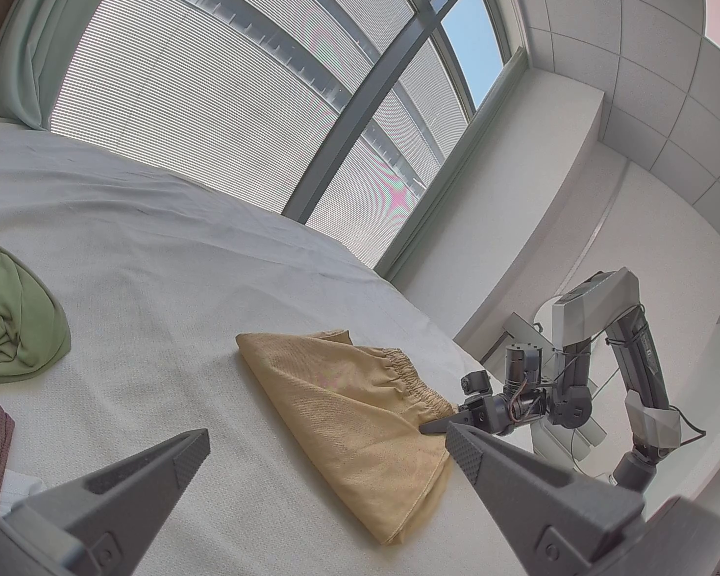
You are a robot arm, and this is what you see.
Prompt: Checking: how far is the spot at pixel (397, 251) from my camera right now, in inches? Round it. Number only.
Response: 83

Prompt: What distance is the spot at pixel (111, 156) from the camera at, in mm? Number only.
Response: 539

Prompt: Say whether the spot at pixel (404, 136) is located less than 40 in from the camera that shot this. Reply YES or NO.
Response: NO.

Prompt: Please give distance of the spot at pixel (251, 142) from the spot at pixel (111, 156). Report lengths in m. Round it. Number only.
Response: 0.66

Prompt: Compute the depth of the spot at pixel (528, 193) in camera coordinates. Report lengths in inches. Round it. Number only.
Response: 71

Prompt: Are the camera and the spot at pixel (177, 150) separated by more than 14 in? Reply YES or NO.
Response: YES.

